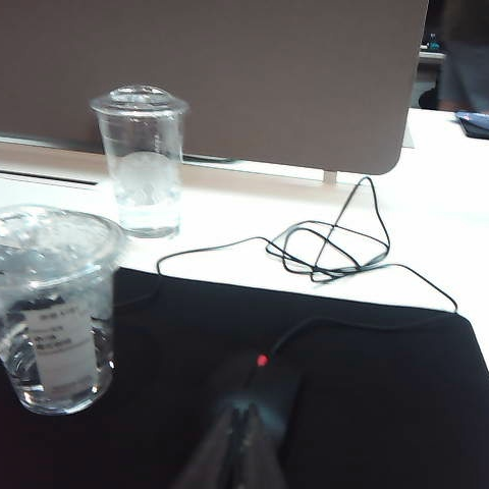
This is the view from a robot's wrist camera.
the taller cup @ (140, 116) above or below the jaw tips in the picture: Above.
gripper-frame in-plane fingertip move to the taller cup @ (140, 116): Left: 13.6 cm / down: 4.5 cm.
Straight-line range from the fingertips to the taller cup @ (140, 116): 39.5 cm.
